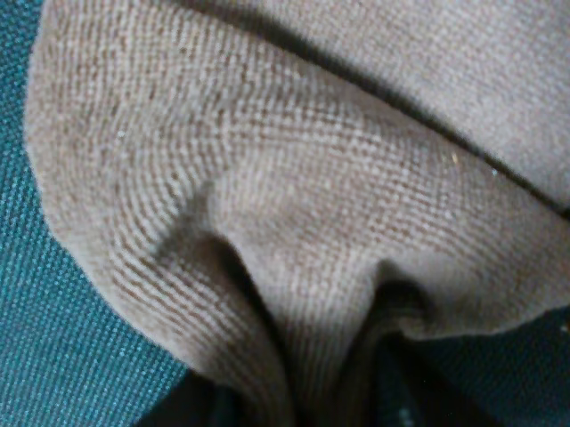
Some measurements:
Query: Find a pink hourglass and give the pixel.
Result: not in view
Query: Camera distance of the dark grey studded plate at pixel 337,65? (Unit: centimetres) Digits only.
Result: no dark grey studded plate visible
